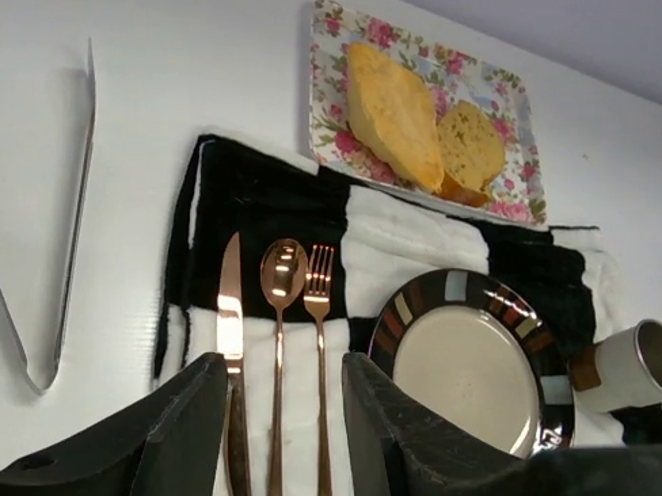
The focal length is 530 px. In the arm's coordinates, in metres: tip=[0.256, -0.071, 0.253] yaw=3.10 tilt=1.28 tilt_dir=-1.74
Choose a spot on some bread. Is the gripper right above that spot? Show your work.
Bread: at (390, 103)
Where the gripper would land: (157, 444)
Offset right in the image ≈ 0.177 m
Offset up in the image ≈ 0.310 m
Image right, in the arm's axes = (cos(yaw), sin(yaw)) = (cos(3.10), sin(3.10)) = (-0.999, 0.042)
Image up, in the arm's axes = (-sin(yaw), cos(yaw)) = (-0.042, -0.999)
Move = offset right · image right + offset up · image up = 0.177 · (-0.999, 0.042) + 0.310 · (-0.042, -0.999) = (-0.190, -0.302) m
New position = tip + move = (0.256, -0.071) + (-0.190, -0.302) = (0.066, -0.373) m
Length of the move = √((-0.190)² + (-0.302)²) = 0.357 m
Lined up (within 0.02 m)? 0.357 ≥ 0.02, so no
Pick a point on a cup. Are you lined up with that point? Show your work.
Cup: at (640, 367)
Where the gripper would land: (157, 444)
Offset right in the image ≈ 0.401 m
Offset up in the image ≈ 0.072 m
Image right, in the arm's axes = (cos(yaw), sin(yaw)) = (cos(3.10), sin(3.10)) = (-0.999, 0.042)
Image up, in the arm's axes = (-sin(yaw), cos(yaw)) = (-0.042, -0.999)
Move = offset right · image right + offset up · image up = 0.401 · (-0.999, 0.042) + 0.072 · (-0.042, -0.999) = (-0.404, -0.055) m
New position = tip + move = (0.256, -0.071) + (-0.404, -0.055) = (-0.148, -0.126) m
Length of the move = √((-0.404)² + (-0.055)²) = 0.408 m
Lined up (within 0.02 m)? 0.408 ≥ 0.02, so no
